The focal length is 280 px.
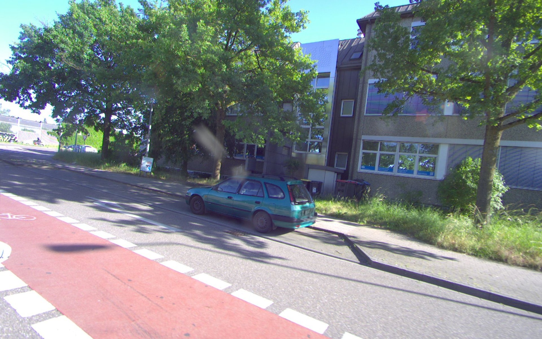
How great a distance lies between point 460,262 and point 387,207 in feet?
16.7

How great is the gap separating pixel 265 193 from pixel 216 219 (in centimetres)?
204

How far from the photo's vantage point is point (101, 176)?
1563cm

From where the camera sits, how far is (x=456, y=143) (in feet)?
53.9

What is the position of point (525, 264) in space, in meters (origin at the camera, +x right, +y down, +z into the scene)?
(6.14, 2.04, 6.76)

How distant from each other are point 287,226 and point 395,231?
4.35 metres

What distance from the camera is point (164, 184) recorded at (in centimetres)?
1513

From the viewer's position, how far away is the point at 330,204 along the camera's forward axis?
40.9 feet

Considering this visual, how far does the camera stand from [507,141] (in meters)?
15.2

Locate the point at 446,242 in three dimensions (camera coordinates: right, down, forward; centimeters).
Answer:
(491, 177, 787)

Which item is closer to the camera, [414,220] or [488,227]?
[488,227]

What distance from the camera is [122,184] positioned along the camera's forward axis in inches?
542

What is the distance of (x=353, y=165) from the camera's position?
19.3 meters

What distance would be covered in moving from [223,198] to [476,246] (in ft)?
23.0

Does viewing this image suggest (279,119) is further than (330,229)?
Yes

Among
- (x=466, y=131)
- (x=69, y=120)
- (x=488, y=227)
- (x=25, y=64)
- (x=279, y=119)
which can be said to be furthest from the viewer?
(x=69, y=120)

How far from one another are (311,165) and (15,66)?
19.4 meters

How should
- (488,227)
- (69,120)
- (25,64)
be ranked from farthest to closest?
(69,120) > (25,64) > (488,227)

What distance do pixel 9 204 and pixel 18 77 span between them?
1678 centimetres

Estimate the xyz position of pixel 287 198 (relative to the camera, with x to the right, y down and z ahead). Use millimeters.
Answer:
(383, 524, 7092)

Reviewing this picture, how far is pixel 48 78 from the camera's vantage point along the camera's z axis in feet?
58.1

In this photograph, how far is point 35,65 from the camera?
18.4m

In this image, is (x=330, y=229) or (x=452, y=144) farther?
(x=452, y=144)
